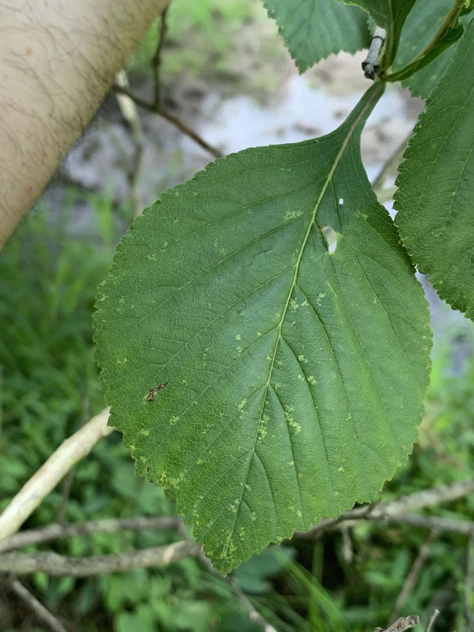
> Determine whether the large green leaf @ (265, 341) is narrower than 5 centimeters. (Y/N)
N.
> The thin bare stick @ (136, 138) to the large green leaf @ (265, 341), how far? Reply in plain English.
The real-world distance between the thin bare stick @ (136, 138) and the large green leaf @ (265, 341) is approximately 24.3 centimeters.
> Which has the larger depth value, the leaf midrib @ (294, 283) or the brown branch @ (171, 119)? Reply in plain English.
Comparing how far the leaf midrib @ (294, 283) and the brown branch @ (171, 119) are from the camera, the farther is the brown branch.
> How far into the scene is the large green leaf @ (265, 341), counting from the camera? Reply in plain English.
The range from the camera to the large green leaf @ (265, 341) is 18.3 centimeters.
